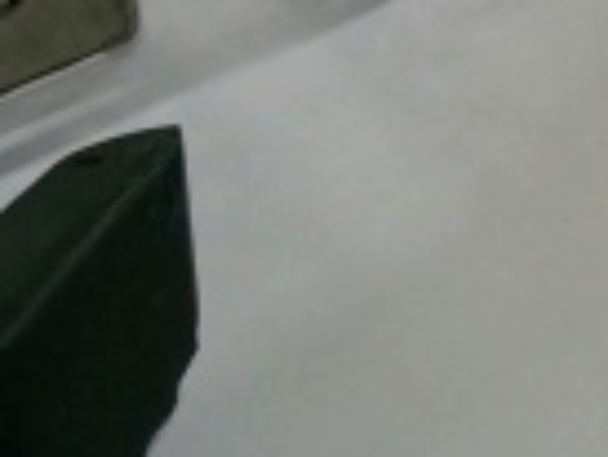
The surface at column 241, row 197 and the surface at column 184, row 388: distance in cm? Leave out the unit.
5.5
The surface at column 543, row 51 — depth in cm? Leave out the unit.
30.5
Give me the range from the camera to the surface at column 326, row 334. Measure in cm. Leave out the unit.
24.6
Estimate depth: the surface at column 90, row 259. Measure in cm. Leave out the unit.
7.6
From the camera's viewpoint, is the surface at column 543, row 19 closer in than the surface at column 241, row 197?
No
